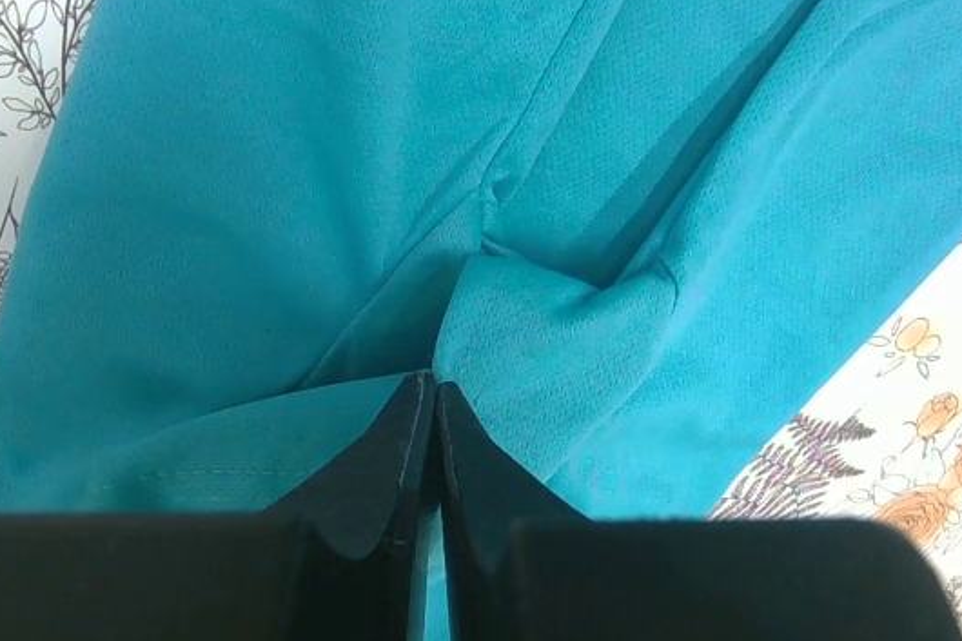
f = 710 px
Side offset from my fingertips to the teal cloth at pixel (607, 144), in centimeters?
right: 4.2
How far forward is the teal cloth, measured from the fingertips along where the gripper points, in centimeters?
6.0
